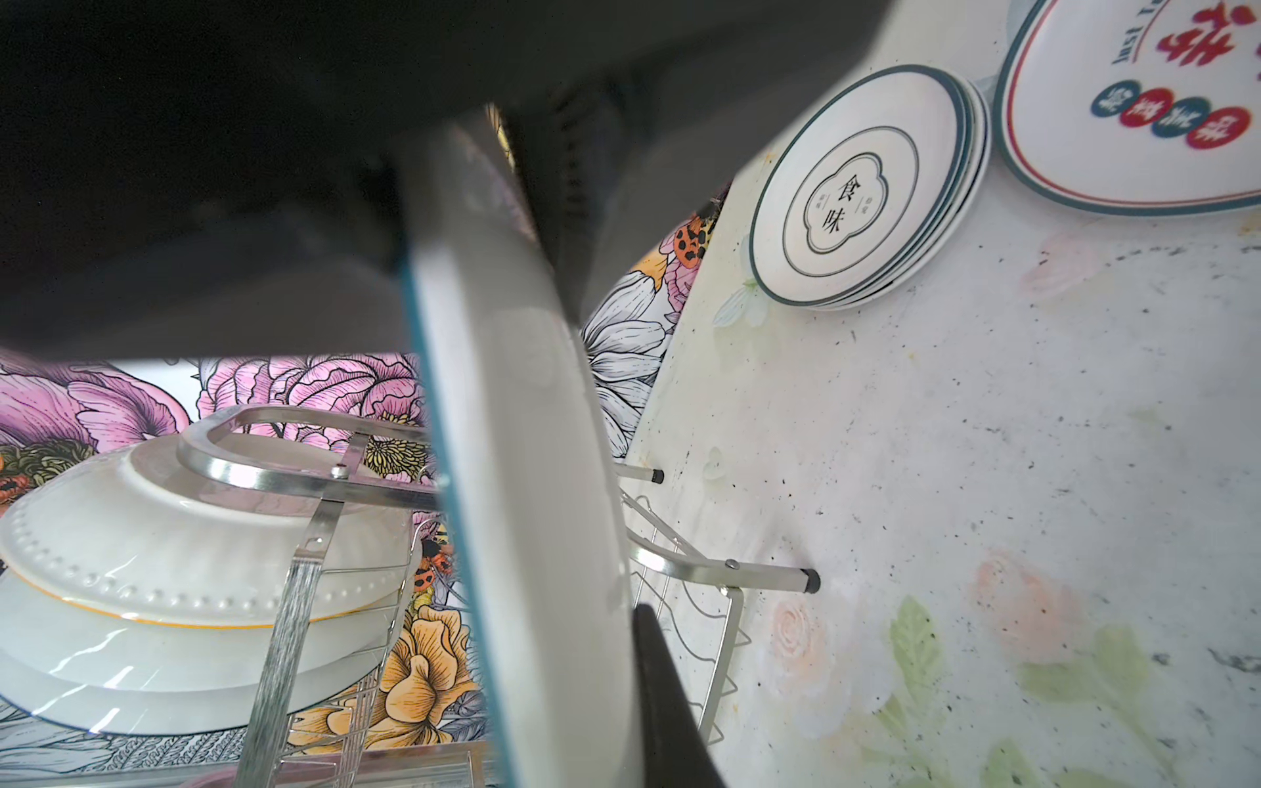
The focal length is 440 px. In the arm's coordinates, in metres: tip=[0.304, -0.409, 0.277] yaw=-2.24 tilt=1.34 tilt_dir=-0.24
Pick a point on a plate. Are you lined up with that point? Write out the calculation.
Plate: pixel (1127, 96)
Where the gripper would land if lowered vertically: (1102, 676)
Error right in the image: about 0.138 m
Error up in the image: about 0.239 m
Image right, in the arm's axes = (cos(yaw), sin(yaw)) = (cos(-2.24), sin(-2.24)) = (-0.620, -0.784)
Image up, in the arm's axes = (-sin(yaw), cos(yaw)) = (0.784, -0.620)
Move = error right * image right + error up * image up = 0.138 * (-0.620, -0.784) + 0.239 * (0.784, -0.620) = (0.102, -0.256) m
Goal = tip + move = (0.304, -0.409) + (0.102, -0.256) = (0.406, -0.665) m
Length of the move = sqrt(0.102^2 + (-0.256)^2) = 0.276 m
Lined up (within 0.02 m)? 0.276 >= 0.02, so no
